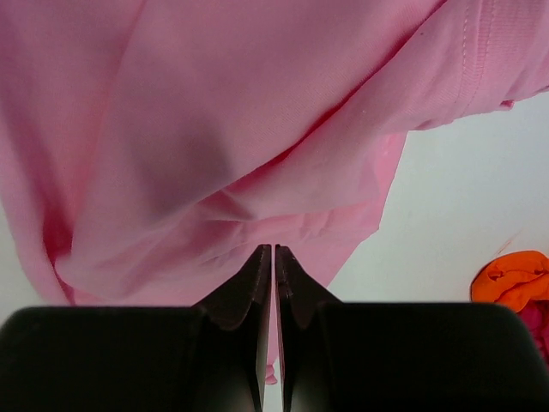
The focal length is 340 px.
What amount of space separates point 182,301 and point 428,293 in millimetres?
287

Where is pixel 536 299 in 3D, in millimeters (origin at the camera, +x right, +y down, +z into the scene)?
(389, 140, 490)

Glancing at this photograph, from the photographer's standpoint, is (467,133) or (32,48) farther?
(467,133)

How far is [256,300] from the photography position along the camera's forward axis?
8.4 centimetres

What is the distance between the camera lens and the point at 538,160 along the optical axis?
12.46 inches

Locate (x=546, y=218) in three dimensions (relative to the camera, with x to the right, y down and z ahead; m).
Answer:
(0.340, 0.017, 0.413)

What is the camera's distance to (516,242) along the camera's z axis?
41.3 centimetres

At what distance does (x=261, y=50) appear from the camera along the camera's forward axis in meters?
0.14

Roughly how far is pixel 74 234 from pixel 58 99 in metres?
0.06

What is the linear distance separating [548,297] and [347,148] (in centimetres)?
52.0

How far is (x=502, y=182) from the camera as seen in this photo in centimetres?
30.8

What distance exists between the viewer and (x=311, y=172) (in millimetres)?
163

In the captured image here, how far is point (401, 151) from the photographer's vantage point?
223mm

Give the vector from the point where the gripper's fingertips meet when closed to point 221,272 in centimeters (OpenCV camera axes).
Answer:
(-3.0, 2.0, 5.7)

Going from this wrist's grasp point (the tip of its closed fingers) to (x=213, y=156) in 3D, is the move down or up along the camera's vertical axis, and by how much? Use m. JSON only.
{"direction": "up", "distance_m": 0.042}

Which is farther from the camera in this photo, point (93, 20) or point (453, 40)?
point (453, 40)

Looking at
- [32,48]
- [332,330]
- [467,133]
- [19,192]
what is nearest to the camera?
[332,330]

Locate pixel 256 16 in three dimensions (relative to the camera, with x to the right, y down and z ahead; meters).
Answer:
(-0.006, -0.074, 0.132)

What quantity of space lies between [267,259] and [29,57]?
0.11 metres

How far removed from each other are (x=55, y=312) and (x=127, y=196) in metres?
0.12

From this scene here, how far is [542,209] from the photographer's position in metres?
0.39

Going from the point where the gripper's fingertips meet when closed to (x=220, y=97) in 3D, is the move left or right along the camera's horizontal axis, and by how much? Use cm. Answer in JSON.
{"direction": "left", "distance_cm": 2.1}

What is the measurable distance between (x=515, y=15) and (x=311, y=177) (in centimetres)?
12.7

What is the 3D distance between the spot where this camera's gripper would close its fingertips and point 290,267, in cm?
3.8

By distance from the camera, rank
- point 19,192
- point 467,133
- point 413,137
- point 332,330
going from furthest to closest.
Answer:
point 467,133, point 413,137, point 19,192, point 332,330

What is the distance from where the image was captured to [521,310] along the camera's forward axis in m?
0.49

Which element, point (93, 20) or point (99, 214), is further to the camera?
point (99, 214)
